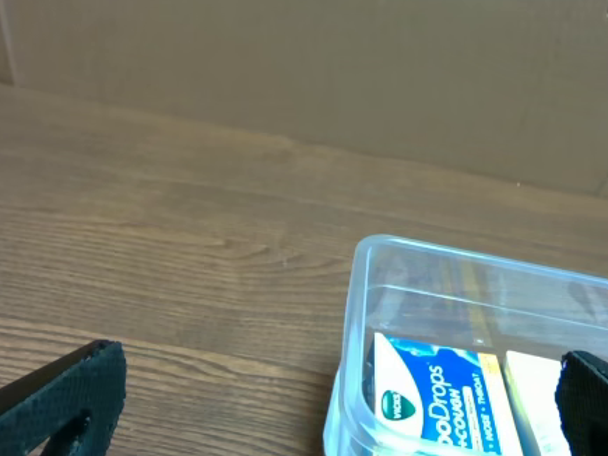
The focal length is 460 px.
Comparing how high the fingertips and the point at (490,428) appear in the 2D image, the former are higher.
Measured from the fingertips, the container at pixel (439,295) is 194 mm away.
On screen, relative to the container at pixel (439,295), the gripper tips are lower.
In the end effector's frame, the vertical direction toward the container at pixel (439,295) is down.
